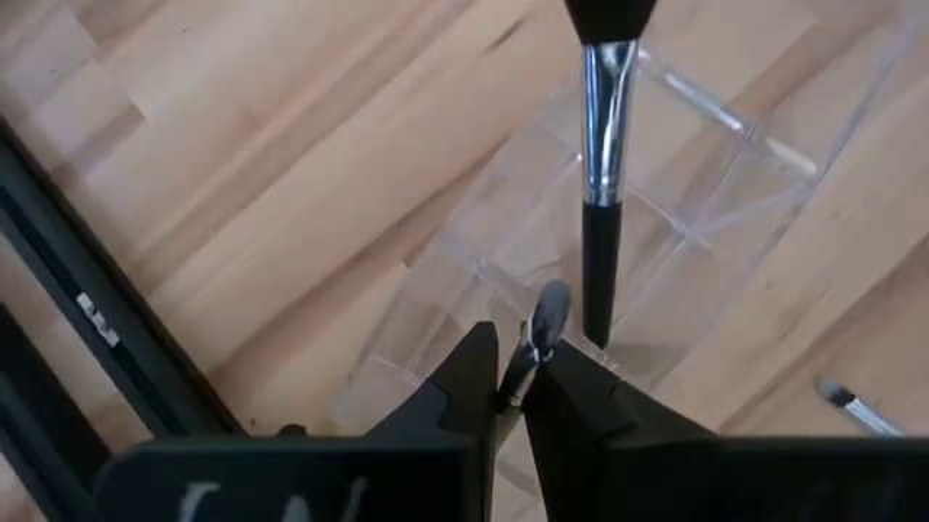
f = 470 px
<question>If I flick the silver ferrule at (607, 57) sideways toward whichever left-or-right border of the image is closest, does it go right or left? Return JSON.</question>
<answer>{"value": "right"}</answer>
<question>If I push the silver ferrule from its right side, will it move away from the centre or toward the centre of the photo? Return JSON.</question>
<answer>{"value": "toward the centre"}</answer>
